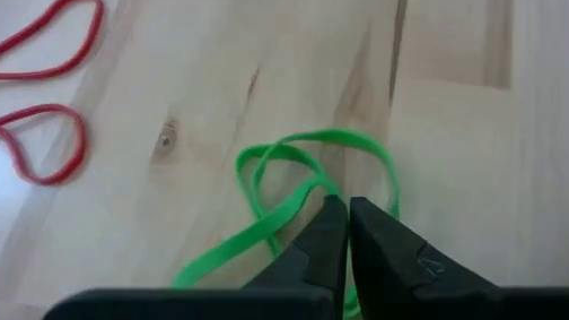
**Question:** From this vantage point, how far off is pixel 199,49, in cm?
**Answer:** Maybe 15.9 centimetres.

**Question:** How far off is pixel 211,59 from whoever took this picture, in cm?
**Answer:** It's 15.6 centimetres away.

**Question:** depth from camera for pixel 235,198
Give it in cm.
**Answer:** 13.5 centimetres or so.

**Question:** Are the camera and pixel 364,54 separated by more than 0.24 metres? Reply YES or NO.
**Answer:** NO.

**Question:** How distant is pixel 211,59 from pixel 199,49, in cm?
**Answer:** Around 0.8 centimetres, point to point.

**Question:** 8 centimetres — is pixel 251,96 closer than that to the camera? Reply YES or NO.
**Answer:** NO.

